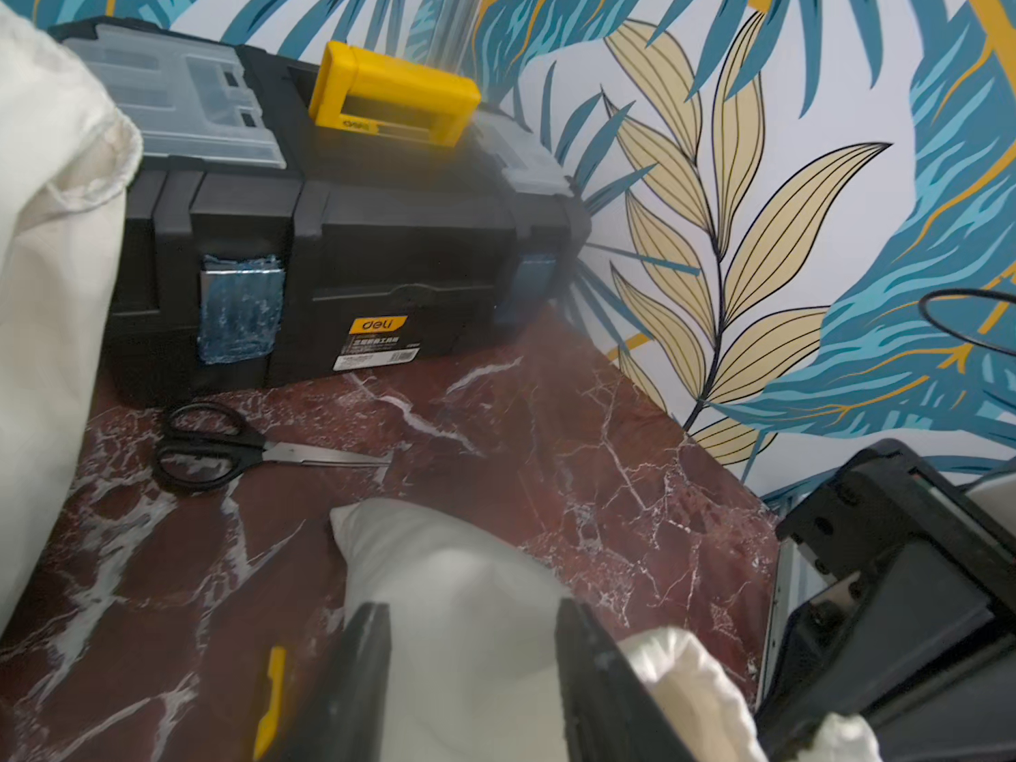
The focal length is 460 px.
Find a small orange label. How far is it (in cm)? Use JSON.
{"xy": [387, 322], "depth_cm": 39.6}
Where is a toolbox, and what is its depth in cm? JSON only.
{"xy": [324, 251], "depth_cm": 30.3}
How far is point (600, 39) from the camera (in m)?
0.551
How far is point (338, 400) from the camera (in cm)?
41.7
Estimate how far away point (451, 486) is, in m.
0.411
